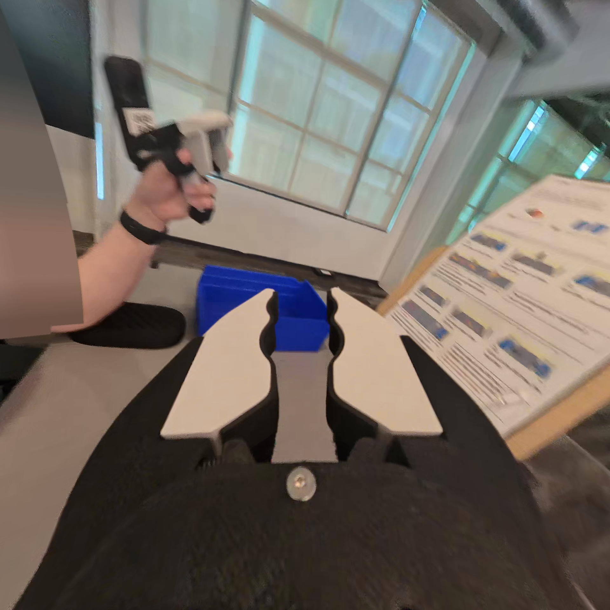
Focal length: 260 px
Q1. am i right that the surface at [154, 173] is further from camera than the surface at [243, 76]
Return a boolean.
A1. False

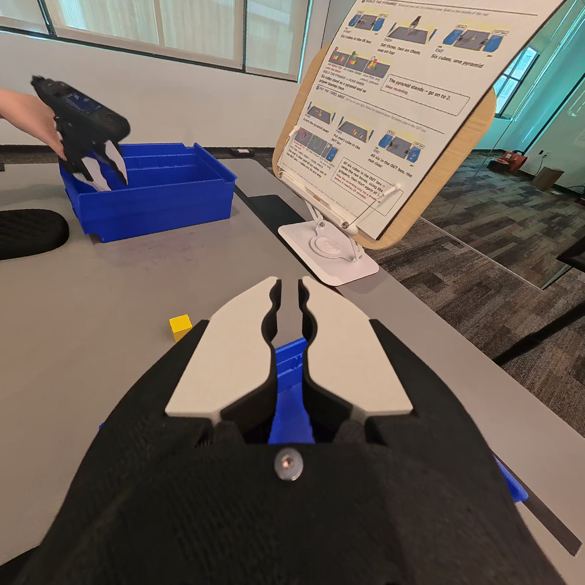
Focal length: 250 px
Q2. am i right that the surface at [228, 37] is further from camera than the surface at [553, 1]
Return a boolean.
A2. True

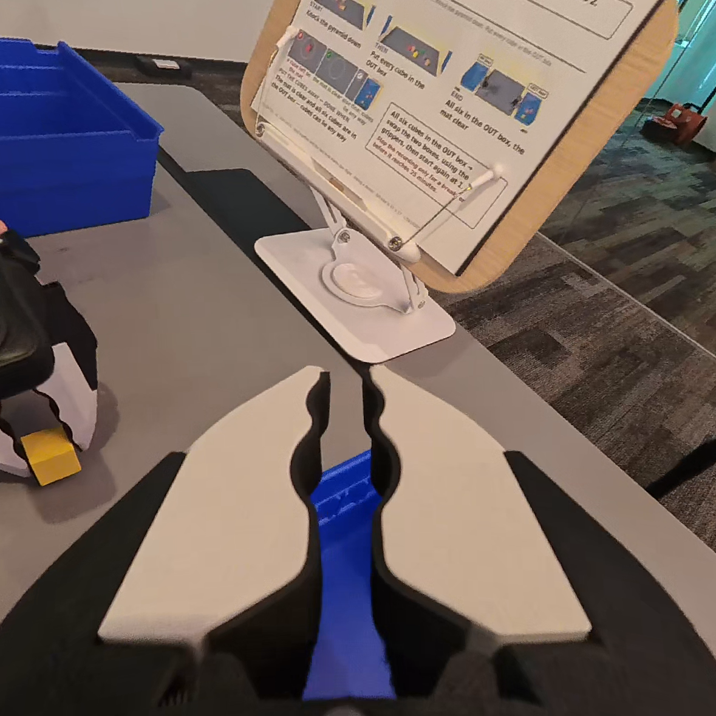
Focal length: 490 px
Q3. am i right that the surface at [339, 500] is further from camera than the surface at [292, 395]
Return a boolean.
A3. True

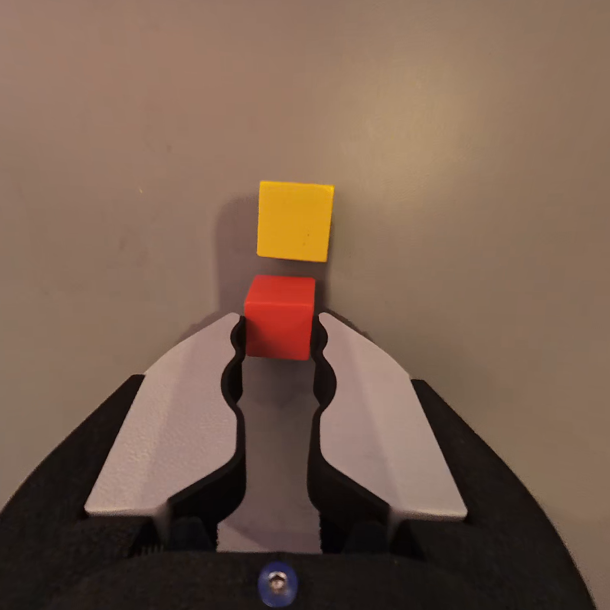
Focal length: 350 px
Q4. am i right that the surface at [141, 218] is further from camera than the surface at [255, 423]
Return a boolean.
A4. False

